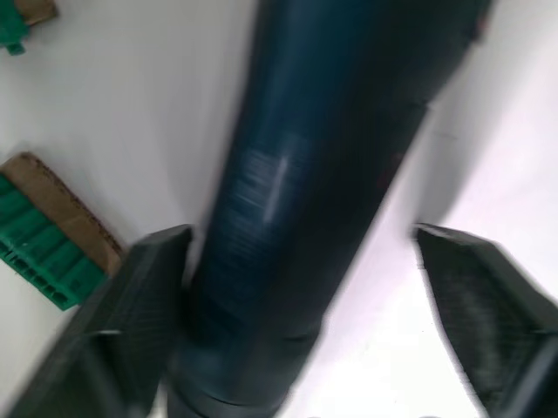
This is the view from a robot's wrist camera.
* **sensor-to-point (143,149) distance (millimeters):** 103
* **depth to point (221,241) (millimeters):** 73
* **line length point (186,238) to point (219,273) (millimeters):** 27
